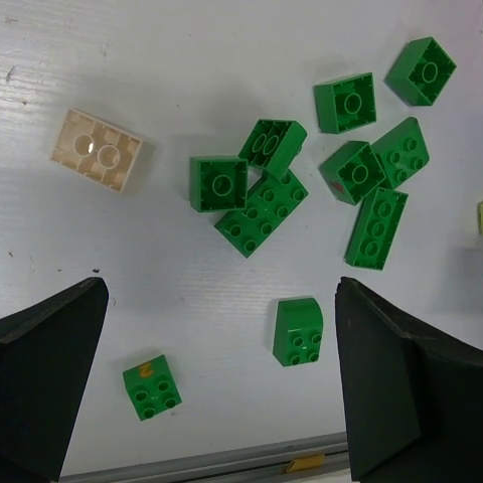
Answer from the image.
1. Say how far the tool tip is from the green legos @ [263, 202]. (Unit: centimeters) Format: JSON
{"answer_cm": 12.9}
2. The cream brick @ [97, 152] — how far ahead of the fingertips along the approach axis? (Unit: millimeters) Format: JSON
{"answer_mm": 90}
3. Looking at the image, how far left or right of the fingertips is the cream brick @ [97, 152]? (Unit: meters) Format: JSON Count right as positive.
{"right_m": -0.062}
